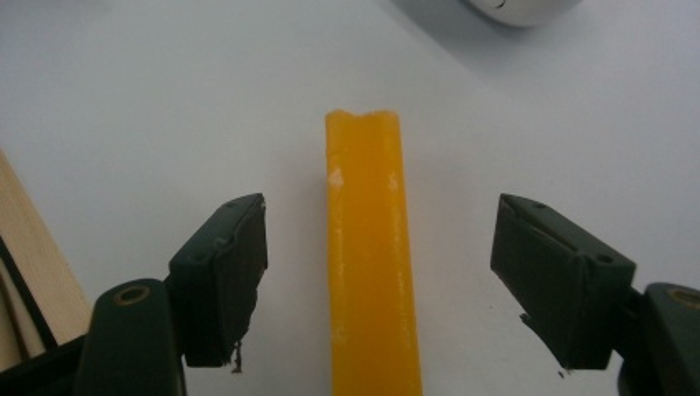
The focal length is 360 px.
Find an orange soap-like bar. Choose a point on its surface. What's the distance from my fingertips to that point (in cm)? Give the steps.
Where the fingertips would meet: at (377, 218), depth ≈ 11.2 cm
Orange soap-like bar: at (370, 279), depth ≈ 12.0 cm
Ahead = object depth − fingertip depth = 12.0 − 11.2 = 0.8 cm
Right of the fingertips ≈ -0.2 cm
Down from the fingertips ≈ 2.1 cm
Straight-line distance = √(ahead² + right² + down²) = √(0.8² + (-0.2)² + 2.1²) = 2.3 cm
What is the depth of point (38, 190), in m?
0.195
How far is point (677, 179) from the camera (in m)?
0.197
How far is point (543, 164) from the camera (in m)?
0.199
